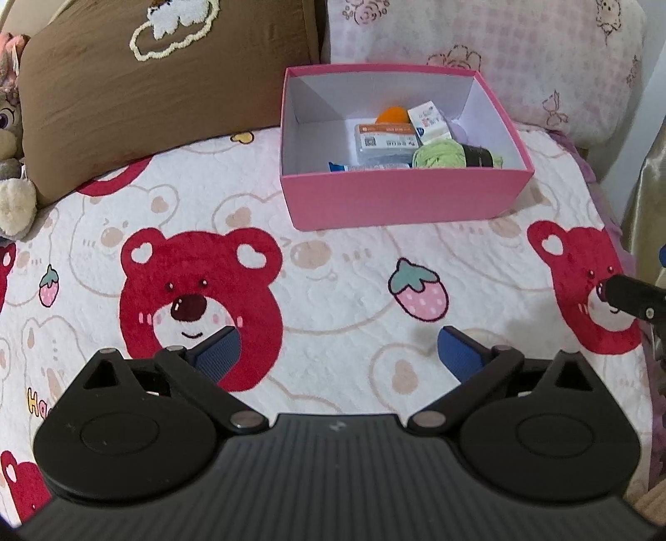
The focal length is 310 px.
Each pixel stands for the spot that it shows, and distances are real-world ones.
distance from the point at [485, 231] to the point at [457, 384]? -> The actual distance between the point at [485, 231] and the point at [457, 384] is close to 20.1 centimetres.
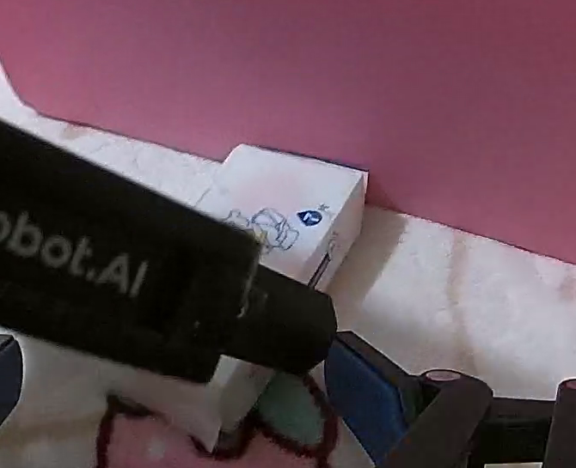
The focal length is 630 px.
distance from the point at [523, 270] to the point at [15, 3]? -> The actual distance between the point at [523, 270] and the point at [15, 3] is close to 18.3 centimetres.
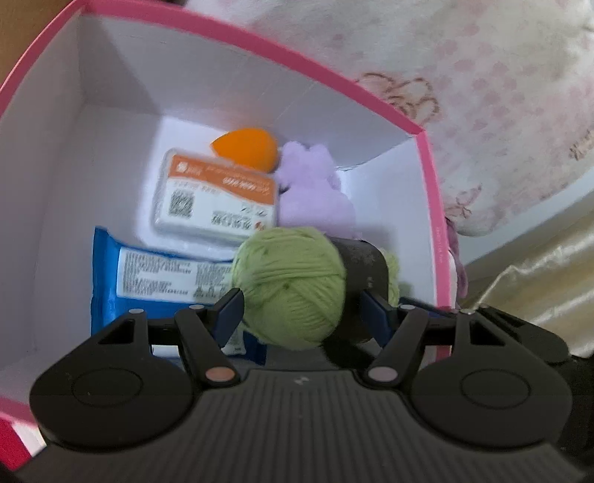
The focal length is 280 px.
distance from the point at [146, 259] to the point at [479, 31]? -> The actual distance between the point at [146, 259] and the point at [479, 31] is close to 29.3 centimetres.
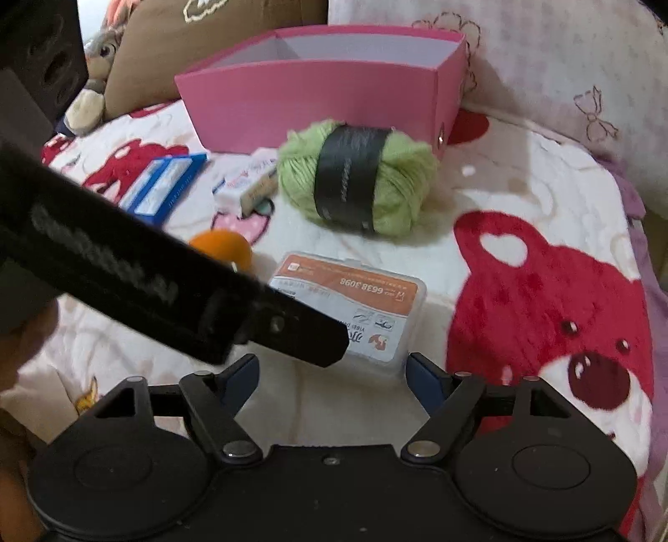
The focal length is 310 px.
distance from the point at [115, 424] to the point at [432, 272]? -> The actual distance between the point at [115, 424] and the point at [432, 272] is close to 19.0 centimetres.
